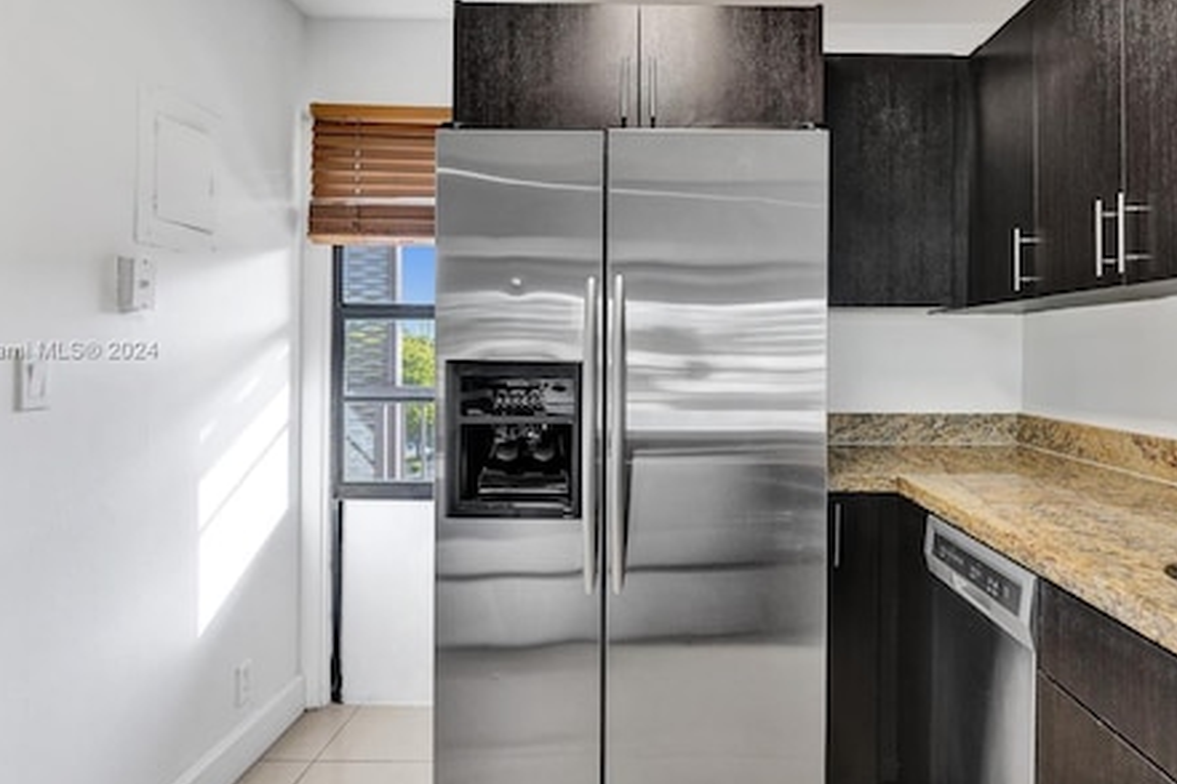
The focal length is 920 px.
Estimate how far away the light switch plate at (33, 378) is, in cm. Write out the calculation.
Opposite edges: (30, 353), (30, 412)
Real size ≈ 12.0 cm
Apparent size = 412 - 353 = 59 px
Distance = focal length · real size / apparent size = 920 · 12.0 / 59 = 187.1 cm
